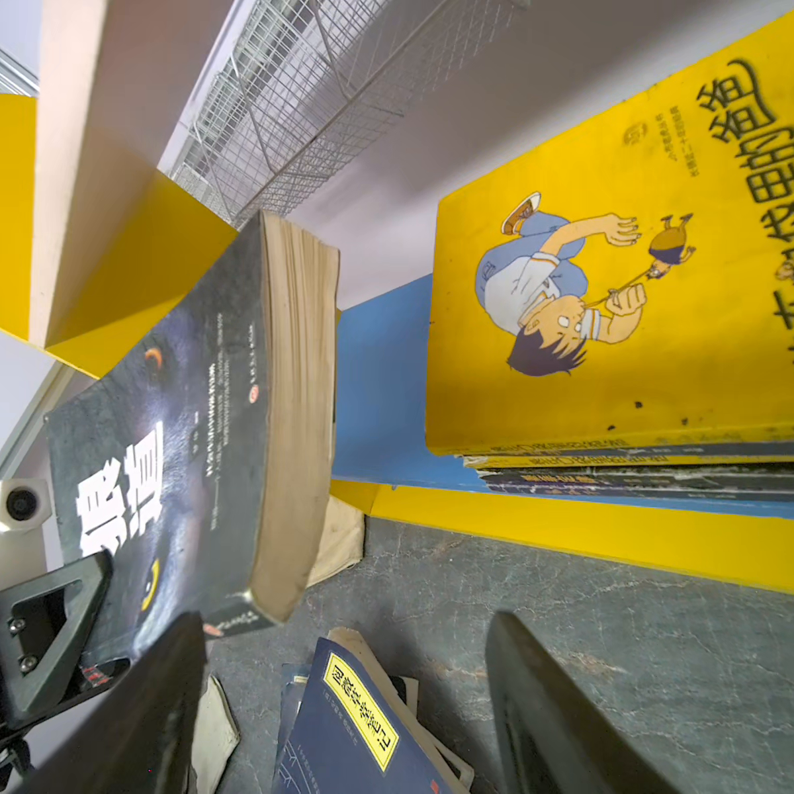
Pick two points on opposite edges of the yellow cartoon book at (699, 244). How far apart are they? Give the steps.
Physical size ≈ 14.4 cm
Endpoints: (699, 63), (699, 443)
Size in the image = 443 − 63 = 380 px
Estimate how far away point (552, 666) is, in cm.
7.2
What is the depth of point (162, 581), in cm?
18.2
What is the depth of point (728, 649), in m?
0.269
